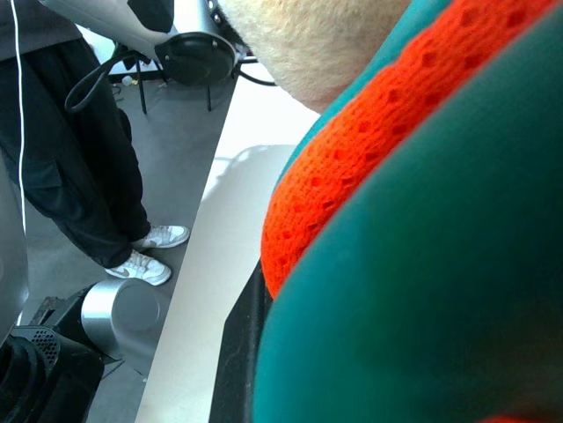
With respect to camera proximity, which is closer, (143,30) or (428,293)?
(428,293)

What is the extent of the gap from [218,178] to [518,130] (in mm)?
336

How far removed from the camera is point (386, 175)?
0.168 ft

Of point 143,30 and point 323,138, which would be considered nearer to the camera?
point 323,138

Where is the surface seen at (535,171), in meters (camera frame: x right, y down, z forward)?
(0.037, -0.006, 0.049)

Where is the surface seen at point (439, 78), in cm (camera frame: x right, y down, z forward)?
(2.3, -1.8, 4.8)

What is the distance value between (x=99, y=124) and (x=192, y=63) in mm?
680

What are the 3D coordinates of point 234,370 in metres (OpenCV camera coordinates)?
(-0.008, 0.029, 0.062)

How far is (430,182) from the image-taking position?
5.0 centimetres

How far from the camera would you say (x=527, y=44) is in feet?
0.14

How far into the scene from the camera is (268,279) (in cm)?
6.2

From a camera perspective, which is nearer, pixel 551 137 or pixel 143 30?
pixel 551 137

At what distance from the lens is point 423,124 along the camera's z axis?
5.0 cm

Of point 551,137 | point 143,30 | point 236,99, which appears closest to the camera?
point 551,137

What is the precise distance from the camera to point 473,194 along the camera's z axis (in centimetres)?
5.0

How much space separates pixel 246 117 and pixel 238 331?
17.18 inches

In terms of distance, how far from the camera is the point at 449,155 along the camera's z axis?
0.161ft

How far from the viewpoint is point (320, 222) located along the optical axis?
0.06 metres

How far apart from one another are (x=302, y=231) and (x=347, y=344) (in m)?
0.02

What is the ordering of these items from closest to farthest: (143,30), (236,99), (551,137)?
(551,137)
(143,30)
(236,99)

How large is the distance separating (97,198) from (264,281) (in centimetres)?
93.2

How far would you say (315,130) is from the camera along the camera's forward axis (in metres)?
0.06
